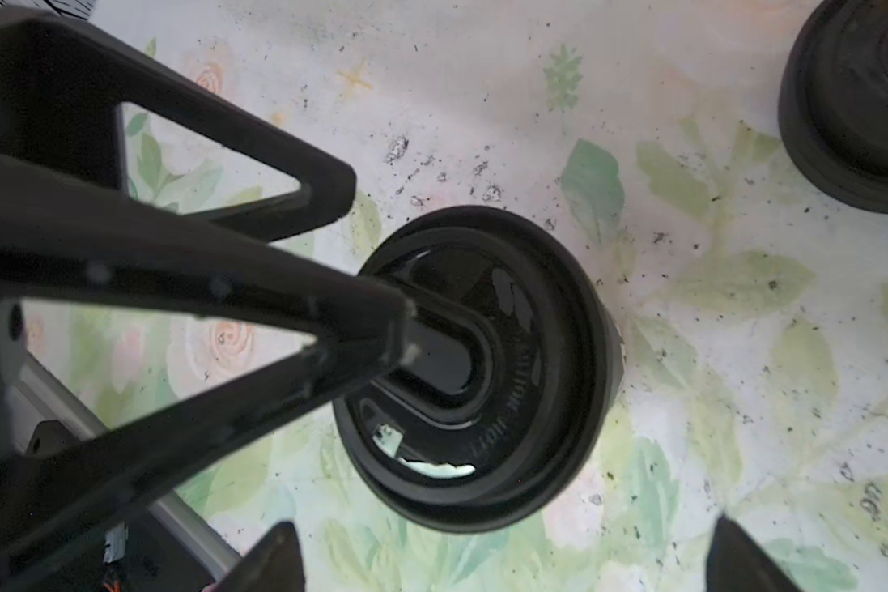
Taken left-right from the claw, the round black plastic lid located at 467,449 is located 0.4 in left.
From the viewpoint of this photo, the round black plastic lid located at 467,449 is 5.6 in away.
